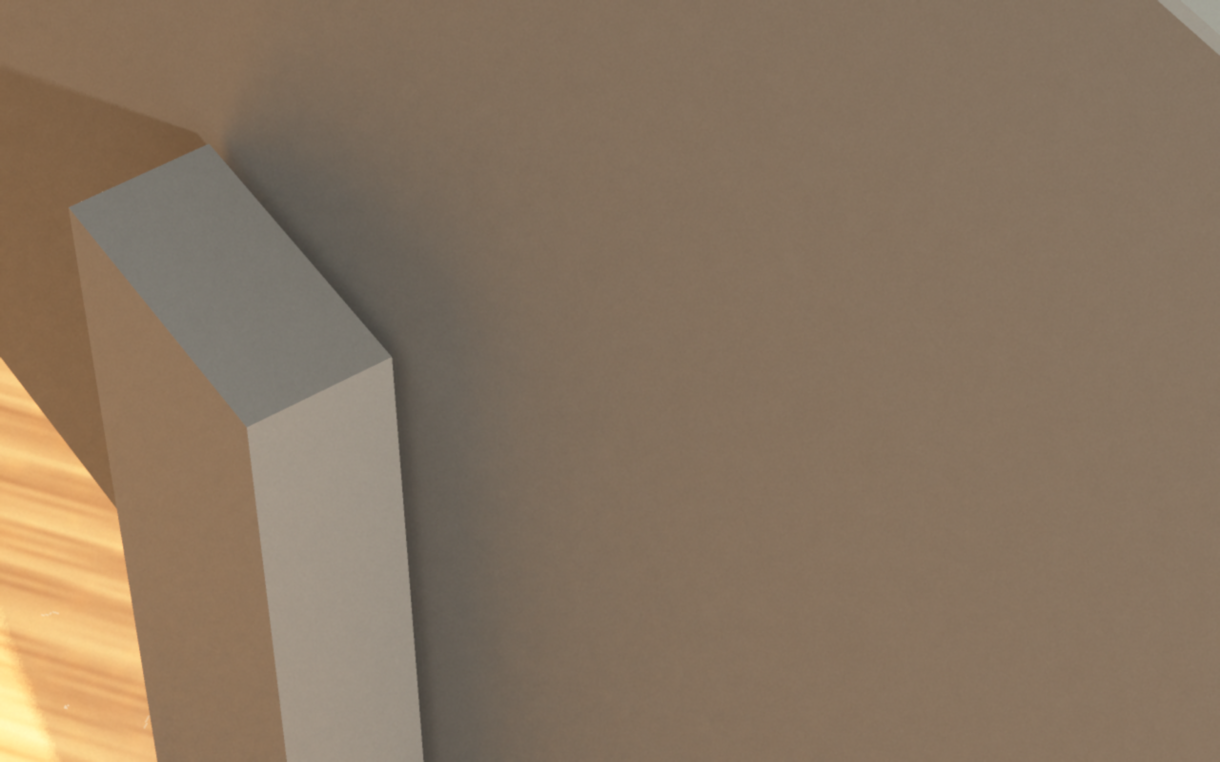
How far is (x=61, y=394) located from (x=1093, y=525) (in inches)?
15.10

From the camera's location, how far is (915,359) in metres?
0.451

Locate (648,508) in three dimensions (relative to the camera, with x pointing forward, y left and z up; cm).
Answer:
(54.0, -0.5, -1.7)

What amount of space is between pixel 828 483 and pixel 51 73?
24.9cm

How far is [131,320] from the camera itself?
618 mm

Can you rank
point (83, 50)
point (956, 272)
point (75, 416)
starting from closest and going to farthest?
point (956, 272) → point (83, 50) → point (75, 416)

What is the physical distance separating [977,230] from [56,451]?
1.847 feet

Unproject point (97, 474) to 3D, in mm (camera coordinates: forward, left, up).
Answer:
(783, 100, -18)

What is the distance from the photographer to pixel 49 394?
788 millimetres

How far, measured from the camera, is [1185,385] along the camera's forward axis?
401 millimetres

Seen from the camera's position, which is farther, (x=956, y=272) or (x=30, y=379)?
(x=30, y=379)

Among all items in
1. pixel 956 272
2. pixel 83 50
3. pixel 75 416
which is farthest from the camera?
pixel 75 416

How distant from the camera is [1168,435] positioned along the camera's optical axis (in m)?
0.409

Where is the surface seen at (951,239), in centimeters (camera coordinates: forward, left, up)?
(43.1, -3.7, 1.5)

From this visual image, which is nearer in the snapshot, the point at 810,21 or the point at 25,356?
the point at 810,21

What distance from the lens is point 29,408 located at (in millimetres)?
970

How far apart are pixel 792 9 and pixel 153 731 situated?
1.033 feet

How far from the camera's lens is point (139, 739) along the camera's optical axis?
0.902m

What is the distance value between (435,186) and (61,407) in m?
0.244

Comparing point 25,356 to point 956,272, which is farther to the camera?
point 25,356

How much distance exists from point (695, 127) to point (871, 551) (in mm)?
56

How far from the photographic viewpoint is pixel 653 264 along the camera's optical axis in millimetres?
503

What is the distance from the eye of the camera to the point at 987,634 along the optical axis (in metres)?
0.466
